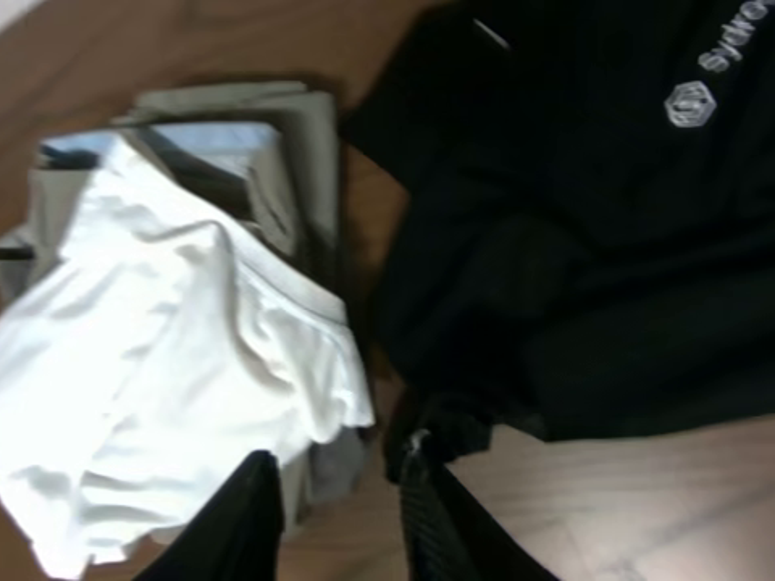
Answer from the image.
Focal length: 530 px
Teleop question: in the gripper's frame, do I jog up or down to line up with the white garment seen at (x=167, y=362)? down
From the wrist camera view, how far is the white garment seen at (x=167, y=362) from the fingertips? 22.1 cm
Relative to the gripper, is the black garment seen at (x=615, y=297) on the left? no
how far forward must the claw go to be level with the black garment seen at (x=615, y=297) 19.9 cm
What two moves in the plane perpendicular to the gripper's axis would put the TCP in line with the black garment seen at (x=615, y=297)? right: 15.9 cm, then down: 6.4 cm
